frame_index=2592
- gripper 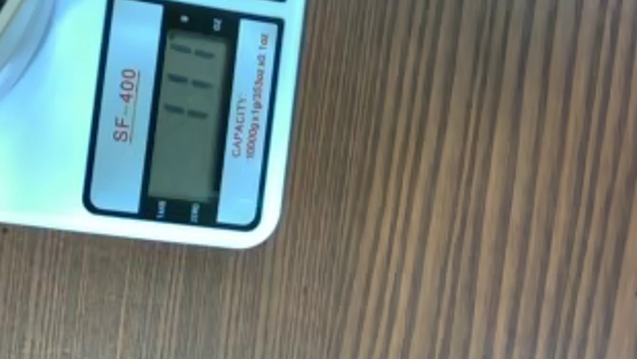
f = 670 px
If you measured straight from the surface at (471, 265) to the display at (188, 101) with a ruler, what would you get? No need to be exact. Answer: approximately 11 centimetres
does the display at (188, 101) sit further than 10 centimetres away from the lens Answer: yes
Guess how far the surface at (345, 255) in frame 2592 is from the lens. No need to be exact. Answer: approximately 23 centimetres
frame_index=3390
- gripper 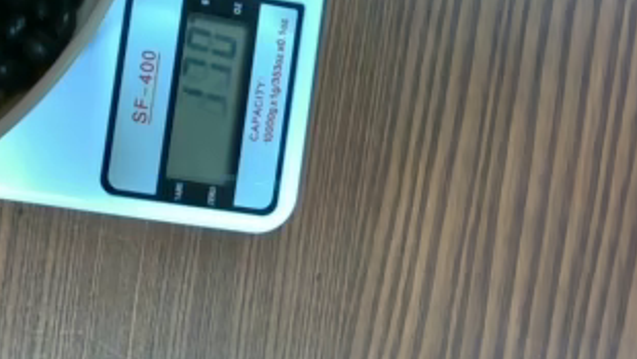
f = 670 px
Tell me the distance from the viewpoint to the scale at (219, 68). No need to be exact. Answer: approximately 20 centimetres
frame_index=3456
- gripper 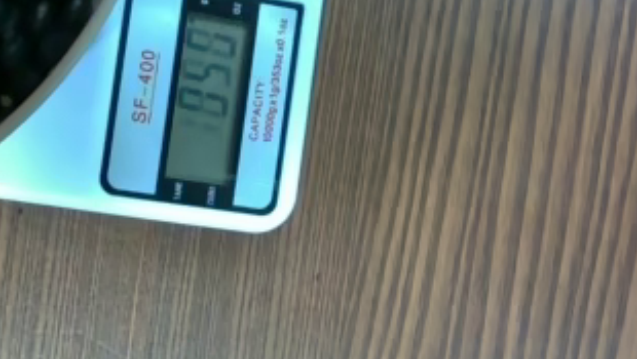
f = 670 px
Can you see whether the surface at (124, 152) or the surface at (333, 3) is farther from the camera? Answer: the surface at (333, 3)
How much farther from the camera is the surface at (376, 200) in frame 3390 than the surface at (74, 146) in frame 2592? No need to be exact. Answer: 4 centimetres
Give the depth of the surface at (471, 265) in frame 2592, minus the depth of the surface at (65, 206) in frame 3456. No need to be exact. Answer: 5 centimetres
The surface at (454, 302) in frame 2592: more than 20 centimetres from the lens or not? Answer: yes
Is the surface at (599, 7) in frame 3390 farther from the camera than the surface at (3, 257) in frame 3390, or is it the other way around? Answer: the surface at (599, 7) in frame 3390
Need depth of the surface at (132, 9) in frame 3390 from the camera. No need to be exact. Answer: approximately 19 centimetres
